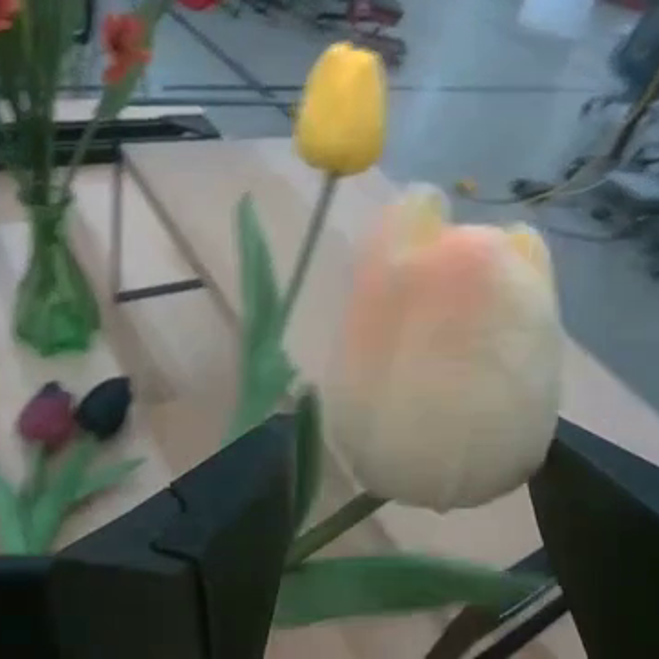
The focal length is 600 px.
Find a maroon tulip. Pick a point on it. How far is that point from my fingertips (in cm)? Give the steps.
Where the fingertips would meet: at (412, 432), depth ~ 10.9 cm
Maroon tulip: at (46, 423), depth ~ 38.8 cm
Forward = object depth - fingertip depth = 38.8 - 10.9 = 27.9 cm
Right of the fingertips ~ -21.3 cm
Down from the fingertips ~ 4.2 cm
Total distance = sqrt(forward**2 + right**2 + down**2) = sqrt(27.9**2 + (-21.3)**2 + 4.2**2) = 35.4 cm
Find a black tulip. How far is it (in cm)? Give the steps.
Location: (103, 410)
Edge pixels: (86, 429), (129, 387)
Apparent size = sqrt((129 - 86)**2 + (429 - 387)**2) = 60 px
True size ~ 4.0 cm
Depth = focal length * true size / apparent size = 600 * 4.0 / 60 = 40.0 cm
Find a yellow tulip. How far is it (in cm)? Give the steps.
Location: (339, 136)
Edge pixels: (337, 175), (345, 43)
Apparent size = sqrt((345 - 337)**2 + (175 - 43)**2) = 132 px
True size ~ 5.5 cm
Depth = focal length * true size / apparent size = 600 * 5.5 / 132 = 25.0 cm
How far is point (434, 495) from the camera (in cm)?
8.8
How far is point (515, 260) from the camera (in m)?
0.09
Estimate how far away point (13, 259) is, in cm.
53.5
